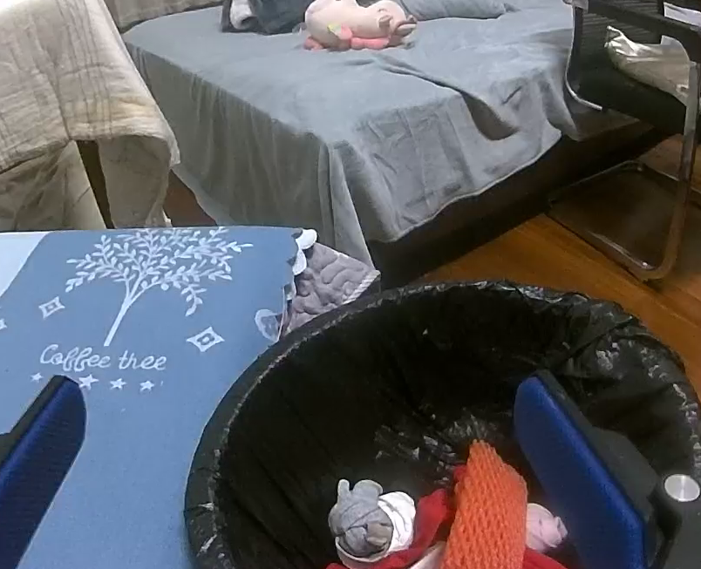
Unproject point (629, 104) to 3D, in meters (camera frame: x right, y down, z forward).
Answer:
(0.677, -0.406, 1.107)

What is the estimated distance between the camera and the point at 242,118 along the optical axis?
3.935 feet

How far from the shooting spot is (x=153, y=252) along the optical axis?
1.822 feet

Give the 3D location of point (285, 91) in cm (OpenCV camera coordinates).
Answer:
(-13.5, -41.0, 108.1)

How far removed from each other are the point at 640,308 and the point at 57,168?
2113 mm

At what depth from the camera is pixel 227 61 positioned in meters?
1.368

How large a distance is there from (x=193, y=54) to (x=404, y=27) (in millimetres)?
694

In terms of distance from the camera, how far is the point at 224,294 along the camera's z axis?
0.494m

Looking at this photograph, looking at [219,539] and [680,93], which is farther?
[680,93]

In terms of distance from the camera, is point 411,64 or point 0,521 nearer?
point 0,521

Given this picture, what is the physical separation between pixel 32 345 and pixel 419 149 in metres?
0.833

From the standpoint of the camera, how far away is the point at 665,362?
1.101 feet

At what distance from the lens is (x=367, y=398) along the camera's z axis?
0.459 meters

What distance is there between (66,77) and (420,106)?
0.670 meters

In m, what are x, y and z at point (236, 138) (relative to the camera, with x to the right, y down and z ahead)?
(-0.284, -0.363, 1.287)

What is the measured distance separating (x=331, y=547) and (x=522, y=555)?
155 mm

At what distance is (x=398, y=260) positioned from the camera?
1.176 meters

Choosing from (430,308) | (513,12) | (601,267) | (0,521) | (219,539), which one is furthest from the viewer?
(513,12)

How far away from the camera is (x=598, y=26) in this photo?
115.0 cm

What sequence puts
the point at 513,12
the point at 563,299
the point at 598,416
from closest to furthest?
the point at 598,416 → the point at 563,299 → the point at 513,12

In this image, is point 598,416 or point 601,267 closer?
point 598,416

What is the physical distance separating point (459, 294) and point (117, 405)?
11.47 inches

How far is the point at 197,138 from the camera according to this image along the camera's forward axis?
1534mm
